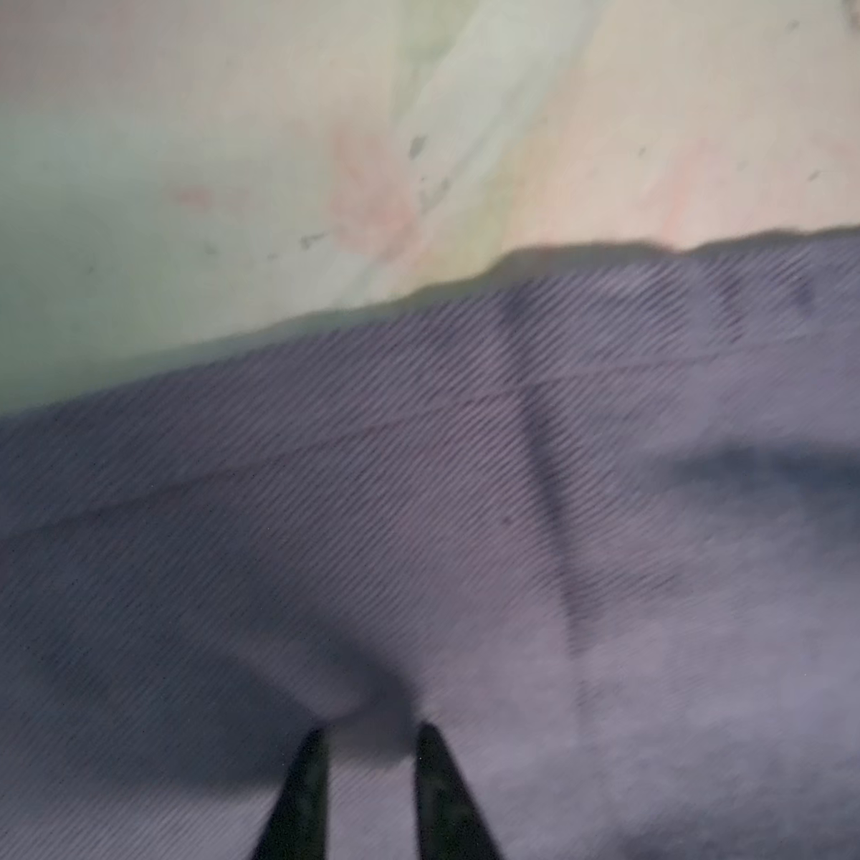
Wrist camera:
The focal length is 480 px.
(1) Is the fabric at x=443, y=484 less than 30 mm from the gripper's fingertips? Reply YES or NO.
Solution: NO
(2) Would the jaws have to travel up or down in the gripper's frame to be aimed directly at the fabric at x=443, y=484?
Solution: up
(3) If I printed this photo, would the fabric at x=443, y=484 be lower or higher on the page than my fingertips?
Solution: higher
